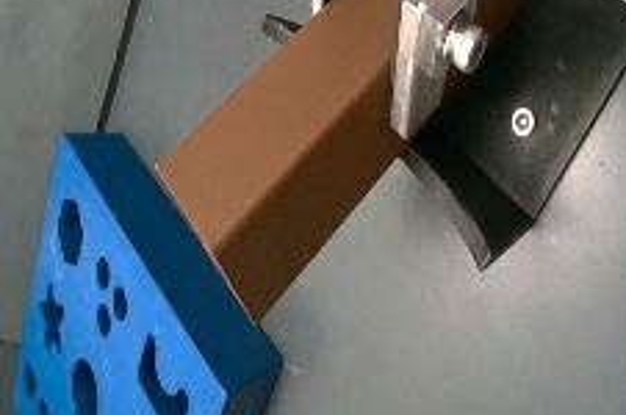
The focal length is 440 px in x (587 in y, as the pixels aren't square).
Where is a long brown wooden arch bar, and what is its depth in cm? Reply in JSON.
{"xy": [286, 159], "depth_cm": 11.1}
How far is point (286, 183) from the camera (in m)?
0.111
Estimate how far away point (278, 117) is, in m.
0.122
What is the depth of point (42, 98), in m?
0.384
